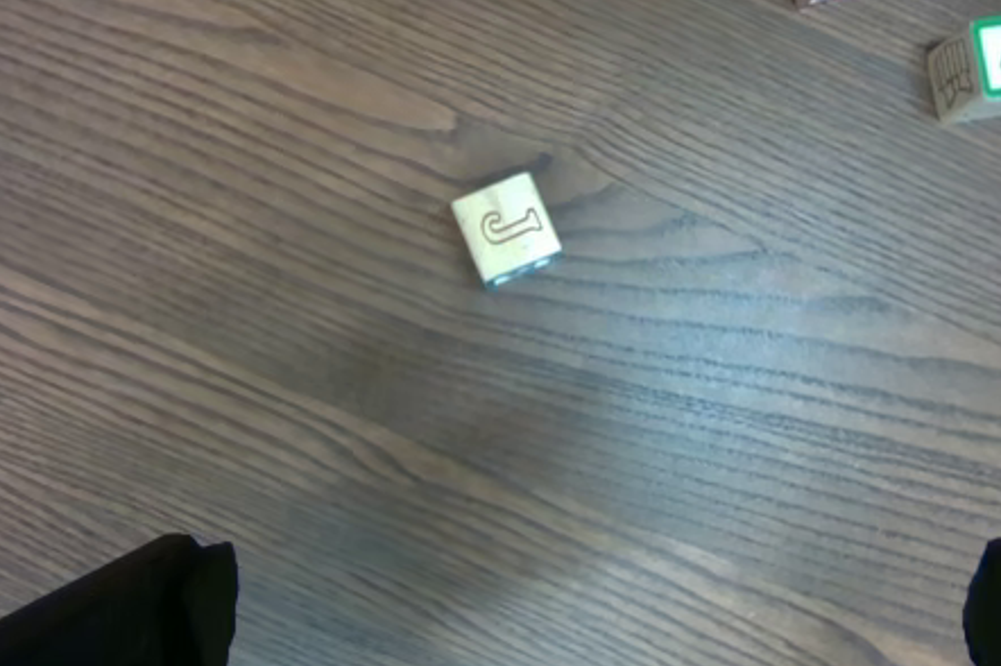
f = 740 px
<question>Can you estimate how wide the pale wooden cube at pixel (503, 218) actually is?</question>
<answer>2.9 centimetres.</answer>
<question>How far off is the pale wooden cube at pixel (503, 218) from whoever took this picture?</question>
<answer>25.5 centimetres.</answer>
